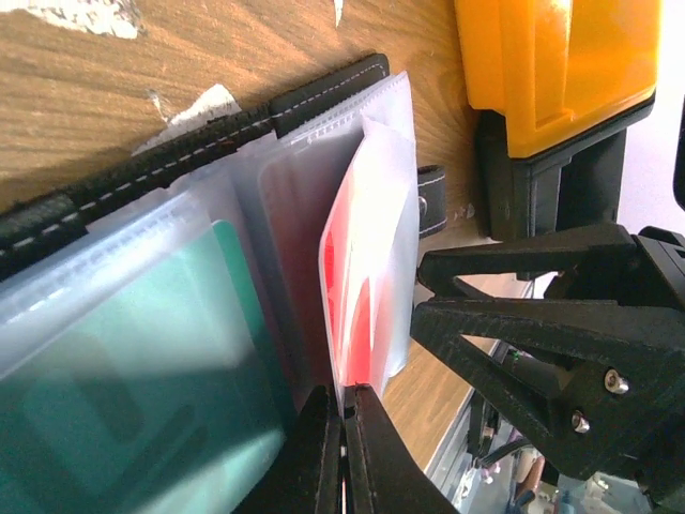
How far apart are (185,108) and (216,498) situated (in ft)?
0.233

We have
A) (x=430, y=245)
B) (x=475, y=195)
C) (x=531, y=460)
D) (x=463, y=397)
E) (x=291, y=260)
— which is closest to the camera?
(x=291, y=260)

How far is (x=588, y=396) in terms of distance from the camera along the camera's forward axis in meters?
0.135

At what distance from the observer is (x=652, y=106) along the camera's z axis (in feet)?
0.625

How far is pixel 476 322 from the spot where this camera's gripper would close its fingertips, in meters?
0.061

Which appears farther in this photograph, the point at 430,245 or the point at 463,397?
the point at 463,397

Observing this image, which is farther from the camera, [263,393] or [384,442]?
[263,393]

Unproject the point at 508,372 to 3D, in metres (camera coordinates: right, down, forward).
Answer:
(0.061, 0.040, 0.153)

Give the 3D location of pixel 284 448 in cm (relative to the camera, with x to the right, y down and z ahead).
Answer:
(-0.9, 2.9, 6.5)

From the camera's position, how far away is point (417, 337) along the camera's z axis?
0.488 feet

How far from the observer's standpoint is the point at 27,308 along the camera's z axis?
4.5cm

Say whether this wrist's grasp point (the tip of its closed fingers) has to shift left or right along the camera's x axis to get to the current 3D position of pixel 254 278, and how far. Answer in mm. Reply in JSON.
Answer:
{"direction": "left", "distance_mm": 17}

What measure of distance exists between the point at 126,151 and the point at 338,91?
0.058 metres

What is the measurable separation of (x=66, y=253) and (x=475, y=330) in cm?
11.9

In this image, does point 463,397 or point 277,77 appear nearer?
point 277,77

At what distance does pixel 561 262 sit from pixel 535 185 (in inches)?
2.48

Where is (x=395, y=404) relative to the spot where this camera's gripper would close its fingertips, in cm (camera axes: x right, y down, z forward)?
(2.2, 2.6, 8.3)

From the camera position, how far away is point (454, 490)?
0.989 feet

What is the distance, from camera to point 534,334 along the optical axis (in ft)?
0.422

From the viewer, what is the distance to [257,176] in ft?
0.245

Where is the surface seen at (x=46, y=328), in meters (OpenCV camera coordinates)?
(-0.033, 0.008, 0.047)

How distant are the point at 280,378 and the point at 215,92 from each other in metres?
0.059

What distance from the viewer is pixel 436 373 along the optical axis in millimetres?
227

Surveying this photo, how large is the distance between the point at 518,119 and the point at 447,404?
17.2 centimetres

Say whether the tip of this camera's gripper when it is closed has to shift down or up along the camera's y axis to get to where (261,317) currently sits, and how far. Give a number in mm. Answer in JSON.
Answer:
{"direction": "up", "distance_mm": 23}

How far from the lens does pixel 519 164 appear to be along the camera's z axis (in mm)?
199

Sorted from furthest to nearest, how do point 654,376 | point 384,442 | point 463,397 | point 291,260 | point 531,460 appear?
point 531,460
point 463,397
point 654,376
point 291,260
point 384,442
